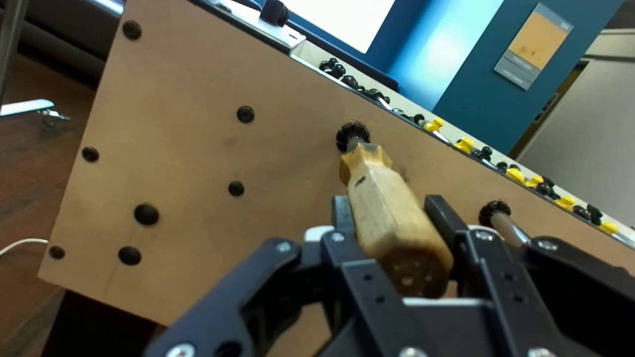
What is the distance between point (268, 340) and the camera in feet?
0.36

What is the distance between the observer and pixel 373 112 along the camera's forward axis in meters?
0.29

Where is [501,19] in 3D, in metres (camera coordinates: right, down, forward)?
(0.790, -0.699, 1.587)

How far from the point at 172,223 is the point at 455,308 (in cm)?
28.8

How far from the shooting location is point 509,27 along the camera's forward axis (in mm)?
1591

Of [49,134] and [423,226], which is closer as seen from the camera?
[423,226]

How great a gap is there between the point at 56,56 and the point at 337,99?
97.05 inches

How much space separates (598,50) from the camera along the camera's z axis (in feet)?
9.77

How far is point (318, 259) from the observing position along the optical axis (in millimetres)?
122

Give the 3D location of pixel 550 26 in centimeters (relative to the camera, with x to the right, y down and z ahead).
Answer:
(95.1, -63.3, 150.8)

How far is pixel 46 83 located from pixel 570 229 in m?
2.86

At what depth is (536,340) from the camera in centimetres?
7.4

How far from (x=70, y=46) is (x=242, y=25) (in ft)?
7.76

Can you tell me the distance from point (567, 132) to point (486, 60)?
1780mm

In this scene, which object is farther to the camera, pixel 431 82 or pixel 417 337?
pixel 431 82

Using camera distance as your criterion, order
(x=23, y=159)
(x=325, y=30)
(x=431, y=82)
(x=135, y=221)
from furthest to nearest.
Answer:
(x=325, y=30) > (x=431, y=82) > (x=23, y=159) > (x=135, y=221)

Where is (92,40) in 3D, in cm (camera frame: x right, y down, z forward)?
(-126.8, -77.4, 203.0)

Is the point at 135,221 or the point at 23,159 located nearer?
the point at 135,221

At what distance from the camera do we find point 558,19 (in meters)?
1.50

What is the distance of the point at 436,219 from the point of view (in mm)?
153

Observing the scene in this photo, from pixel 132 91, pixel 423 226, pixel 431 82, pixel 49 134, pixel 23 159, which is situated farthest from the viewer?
pixel 431 82

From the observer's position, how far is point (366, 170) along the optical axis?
18.6cm

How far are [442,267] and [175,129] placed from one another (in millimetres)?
249
